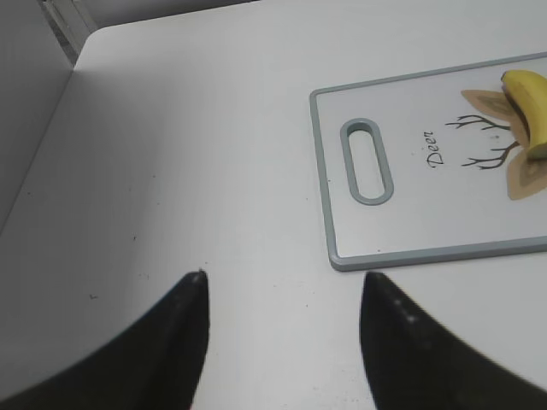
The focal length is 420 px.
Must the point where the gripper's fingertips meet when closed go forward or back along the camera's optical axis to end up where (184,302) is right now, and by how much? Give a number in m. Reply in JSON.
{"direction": "back", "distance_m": 0.023}

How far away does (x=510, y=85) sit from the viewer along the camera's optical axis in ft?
1.353

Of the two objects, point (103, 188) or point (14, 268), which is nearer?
point (14, 268)

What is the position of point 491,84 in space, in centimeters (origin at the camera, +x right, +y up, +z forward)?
(22.4, 11.2, 44.1)

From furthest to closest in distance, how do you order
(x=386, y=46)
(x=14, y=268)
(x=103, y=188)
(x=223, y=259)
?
(x=386, y=46)
(x=103, y=188)
(x=14, y=268)
(x=223, y=259)

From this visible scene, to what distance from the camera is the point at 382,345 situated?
98 mm

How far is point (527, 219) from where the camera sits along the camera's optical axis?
0.349 meters

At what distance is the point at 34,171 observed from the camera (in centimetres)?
47.7

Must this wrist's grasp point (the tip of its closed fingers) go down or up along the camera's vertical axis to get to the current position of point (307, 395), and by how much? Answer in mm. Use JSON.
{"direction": "down", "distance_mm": 112}

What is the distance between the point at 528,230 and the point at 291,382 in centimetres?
22.4

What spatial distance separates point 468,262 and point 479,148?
118 mm

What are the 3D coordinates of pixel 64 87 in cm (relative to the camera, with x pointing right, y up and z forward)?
(-28.0, 13.9, 56.0)

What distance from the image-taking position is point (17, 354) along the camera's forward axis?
352 millimetres

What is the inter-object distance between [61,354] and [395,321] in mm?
343

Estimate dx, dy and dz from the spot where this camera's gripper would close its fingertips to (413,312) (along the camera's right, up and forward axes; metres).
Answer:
(0.028, 0.006, -0.027)

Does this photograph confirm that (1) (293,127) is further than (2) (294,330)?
Yes

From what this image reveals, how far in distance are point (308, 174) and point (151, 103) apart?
22.9cm

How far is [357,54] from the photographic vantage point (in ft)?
1.685

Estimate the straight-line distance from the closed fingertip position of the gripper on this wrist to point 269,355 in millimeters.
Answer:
222

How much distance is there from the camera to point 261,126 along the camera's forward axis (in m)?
0.466

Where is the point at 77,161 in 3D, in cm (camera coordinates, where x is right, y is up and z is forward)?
(-22.4, 3.5, 47.7)

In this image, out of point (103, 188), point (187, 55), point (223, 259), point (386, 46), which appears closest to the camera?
point (223, 259)

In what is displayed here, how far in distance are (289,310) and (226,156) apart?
0.601ft

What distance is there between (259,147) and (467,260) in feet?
0.748

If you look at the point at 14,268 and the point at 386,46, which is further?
the point at 386,46

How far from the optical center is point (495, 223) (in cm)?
35.1

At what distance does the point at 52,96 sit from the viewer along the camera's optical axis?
0.533m
